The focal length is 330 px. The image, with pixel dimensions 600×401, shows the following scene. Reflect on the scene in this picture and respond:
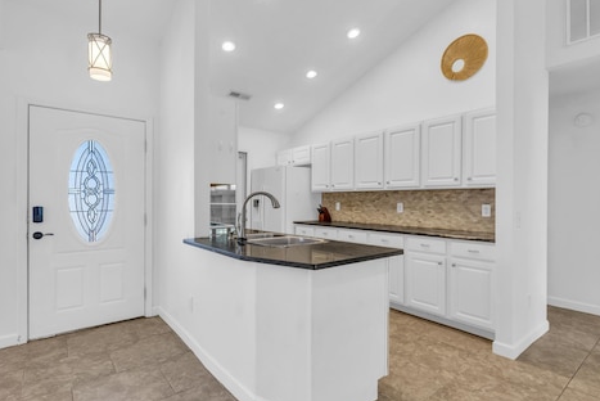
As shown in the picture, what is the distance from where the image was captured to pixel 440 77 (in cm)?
398

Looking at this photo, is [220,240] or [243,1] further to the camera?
[243,1]

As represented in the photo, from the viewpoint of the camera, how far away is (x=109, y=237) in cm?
330

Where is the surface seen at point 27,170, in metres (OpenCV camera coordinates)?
(-2.39, -0.27, 2.93)

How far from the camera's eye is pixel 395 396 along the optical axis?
2100 millimetres

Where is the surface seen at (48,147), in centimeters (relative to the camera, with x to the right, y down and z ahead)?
(-228, -48, 302)

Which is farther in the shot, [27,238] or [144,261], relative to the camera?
[144,261]

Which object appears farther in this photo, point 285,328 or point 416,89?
point 416,89

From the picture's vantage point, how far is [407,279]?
355 centimetres

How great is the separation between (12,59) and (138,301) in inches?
97.0

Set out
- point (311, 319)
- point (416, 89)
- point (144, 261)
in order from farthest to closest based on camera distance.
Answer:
point (416, 89) > point (144, 261) > point (311, 319)

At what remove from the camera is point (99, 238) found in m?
3.26

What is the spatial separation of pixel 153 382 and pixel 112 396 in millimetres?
249

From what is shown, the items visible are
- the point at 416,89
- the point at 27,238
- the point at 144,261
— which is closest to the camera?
the point at 27,238

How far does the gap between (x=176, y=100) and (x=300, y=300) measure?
7.41 feet

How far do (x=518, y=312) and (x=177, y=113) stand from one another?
341 centimetres

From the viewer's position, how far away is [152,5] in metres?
3.10

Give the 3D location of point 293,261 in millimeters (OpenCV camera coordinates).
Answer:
(-31, 310, 1688)

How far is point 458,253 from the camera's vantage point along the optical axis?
3126 millimetres

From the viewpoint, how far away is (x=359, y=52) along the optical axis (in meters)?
4.42

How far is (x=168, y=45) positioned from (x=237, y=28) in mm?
833

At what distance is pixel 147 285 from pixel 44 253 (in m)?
0.95

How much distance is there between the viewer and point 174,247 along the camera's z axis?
3.12 metres
